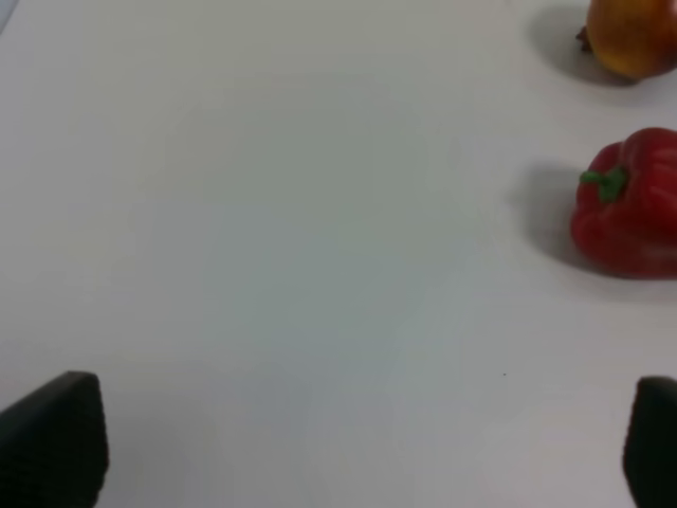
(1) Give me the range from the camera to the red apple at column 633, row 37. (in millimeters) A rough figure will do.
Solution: 369 millimetres.
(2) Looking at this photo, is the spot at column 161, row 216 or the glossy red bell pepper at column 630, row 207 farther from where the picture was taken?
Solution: The spot at column 161, row 216.
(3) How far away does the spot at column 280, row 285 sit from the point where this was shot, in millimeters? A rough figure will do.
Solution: 341 millimetres.
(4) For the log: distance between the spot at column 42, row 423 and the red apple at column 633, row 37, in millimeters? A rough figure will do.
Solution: 374 millimetres.
